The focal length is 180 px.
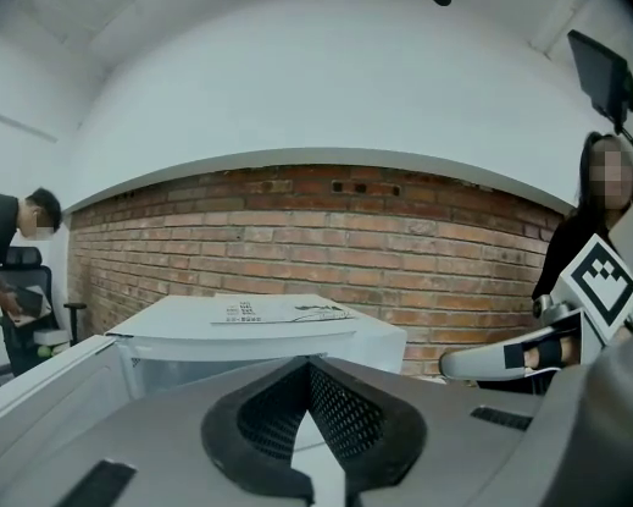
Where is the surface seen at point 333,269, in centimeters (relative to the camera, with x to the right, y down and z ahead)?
(5.5, 5.0, 58.3)

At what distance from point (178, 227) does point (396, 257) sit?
85.3 centimetres

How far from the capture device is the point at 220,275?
623mm

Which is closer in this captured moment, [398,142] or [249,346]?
[249,346]

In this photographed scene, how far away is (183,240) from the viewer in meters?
0.654

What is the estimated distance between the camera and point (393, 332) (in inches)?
11.42

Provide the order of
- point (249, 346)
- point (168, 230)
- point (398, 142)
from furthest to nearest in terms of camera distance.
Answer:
point (168, 230) > point (398, 142) > point (249, 346)

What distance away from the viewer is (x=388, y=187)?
0.584 meters

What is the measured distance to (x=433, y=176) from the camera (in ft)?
1.866

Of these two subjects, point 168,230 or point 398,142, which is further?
point 168,230

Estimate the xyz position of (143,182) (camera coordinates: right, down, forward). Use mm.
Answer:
(-773, -336, 609)

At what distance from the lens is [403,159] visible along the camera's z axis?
19.48 inches

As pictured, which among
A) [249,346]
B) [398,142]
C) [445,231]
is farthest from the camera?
[445,231]

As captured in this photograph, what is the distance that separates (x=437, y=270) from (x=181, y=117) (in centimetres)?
111.6

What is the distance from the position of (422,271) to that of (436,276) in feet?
0.170

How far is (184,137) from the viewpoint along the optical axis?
530mm

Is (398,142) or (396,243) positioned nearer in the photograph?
(398,142)

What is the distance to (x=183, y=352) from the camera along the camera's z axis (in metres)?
0.175

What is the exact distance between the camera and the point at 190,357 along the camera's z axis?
178mm

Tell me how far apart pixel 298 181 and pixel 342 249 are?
27.9cm

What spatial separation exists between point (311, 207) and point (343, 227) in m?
0.126

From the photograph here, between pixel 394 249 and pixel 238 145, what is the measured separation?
0.588m

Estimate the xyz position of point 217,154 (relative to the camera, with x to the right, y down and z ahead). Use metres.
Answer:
(-0.309, -0.321, 0.506)
